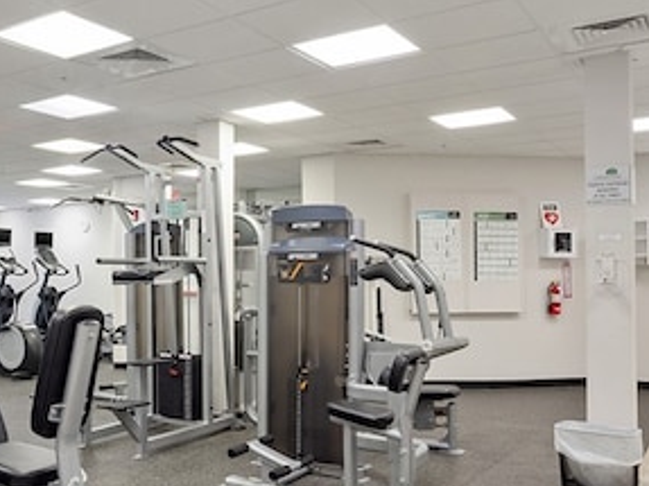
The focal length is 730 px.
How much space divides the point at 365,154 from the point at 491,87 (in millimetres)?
2910

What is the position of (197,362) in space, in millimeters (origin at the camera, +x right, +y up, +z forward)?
(-989, -925, 5569)

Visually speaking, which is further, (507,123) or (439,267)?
(439,267)

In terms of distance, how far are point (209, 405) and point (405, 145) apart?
3699mm

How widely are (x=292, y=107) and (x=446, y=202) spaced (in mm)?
3072

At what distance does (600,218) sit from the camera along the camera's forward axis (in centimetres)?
479

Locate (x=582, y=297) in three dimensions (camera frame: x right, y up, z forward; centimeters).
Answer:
(277, -61, 893)

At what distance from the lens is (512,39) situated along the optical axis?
180 inches

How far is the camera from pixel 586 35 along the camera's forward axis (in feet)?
15.0

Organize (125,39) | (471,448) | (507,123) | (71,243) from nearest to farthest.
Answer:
1. (125,39)
2. (471,448)
3. (507,123)
4. (71,243)

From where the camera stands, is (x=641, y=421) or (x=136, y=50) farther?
(x=641, y=421)

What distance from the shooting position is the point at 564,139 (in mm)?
7801

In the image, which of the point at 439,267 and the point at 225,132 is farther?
the point at 439,267

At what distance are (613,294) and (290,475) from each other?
2.18m

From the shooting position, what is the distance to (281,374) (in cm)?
467

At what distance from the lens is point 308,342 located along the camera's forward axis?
462 centimetres

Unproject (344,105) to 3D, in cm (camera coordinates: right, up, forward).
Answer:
(13, 111, 603)

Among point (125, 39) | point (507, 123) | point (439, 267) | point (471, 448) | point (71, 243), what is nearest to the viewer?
point (125, 39)

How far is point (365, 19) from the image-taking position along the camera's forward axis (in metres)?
4.05

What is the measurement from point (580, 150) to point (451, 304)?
211 cm

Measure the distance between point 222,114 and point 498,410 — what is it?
377 cm

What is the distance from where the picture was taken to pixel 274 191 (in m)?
11.3

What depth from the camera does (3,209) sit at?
12670 mm
